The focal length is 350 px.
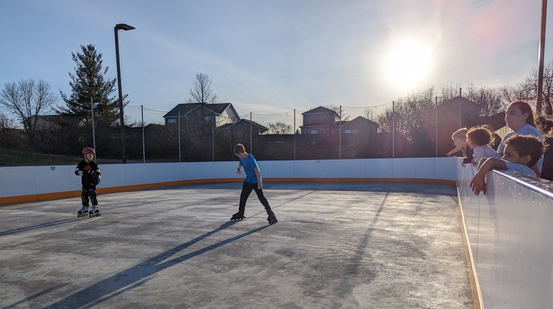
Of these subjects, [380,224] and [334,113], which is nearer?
[380,224]

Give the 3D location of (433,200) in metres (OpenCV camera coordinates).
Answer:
(4.94, 1.44, 10.94)

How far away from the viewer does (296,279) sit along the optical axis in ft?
13.5

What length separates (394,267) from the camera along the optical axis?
4.48 meters

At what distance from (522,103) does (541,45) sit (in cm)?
1017

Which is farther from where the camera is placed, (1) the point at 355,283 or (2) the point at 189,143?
(2) the point at 189,143

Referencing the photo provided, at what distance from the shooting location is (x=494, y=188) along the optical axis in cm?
265

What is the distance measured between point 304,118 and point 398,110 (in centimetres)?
2330

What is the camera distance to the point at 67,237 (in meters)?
6.68

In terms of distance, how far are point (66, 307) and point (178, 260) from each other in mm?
1639

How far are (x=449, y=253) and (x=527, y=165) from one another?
8.85ft

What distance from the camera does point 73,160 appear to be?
25094mm

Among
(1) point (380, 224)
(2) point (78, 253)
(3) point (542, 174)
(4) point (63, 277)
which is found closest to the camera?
(3) point (542, 174)

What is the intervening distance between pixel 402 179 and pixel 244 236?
1405 centimetres

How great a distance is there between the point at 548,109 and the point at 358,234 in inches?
811

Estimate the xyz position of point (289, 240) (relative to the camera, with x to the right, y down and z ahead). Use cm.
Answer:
(22, 148, 602)

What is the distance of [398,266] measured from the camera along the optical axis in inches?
179

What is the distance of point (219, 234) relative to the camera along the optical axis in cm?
657

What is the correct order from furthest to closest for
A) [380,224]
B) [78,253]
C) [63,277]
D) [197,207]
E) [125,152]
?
[125,152], [197,207], [380,224], [78,253], [63,277]

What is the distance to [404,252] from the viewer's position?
518 centimetres

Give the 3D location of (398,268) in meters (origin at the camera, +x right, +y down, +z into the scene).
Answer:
(1.56, 1.46, 4.45)

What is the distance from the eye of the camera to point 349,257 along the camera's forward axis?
16.1 ft
